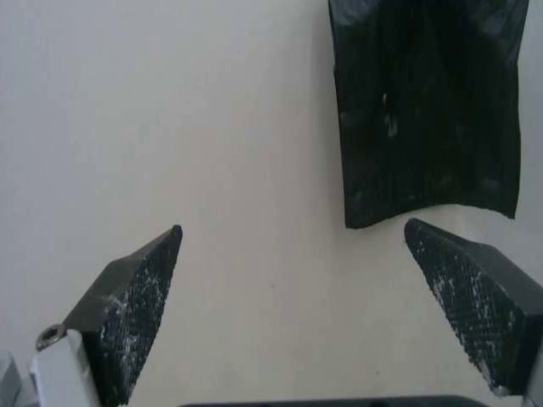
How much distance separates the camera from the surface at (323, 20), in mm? 412 millimetres.
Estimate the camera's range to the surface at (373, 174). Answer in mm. 443 millimetres.
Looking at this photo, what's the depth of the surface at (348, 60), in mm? 373 millimetres.
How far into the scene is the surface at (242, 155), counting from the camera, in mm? 451 millimetres.
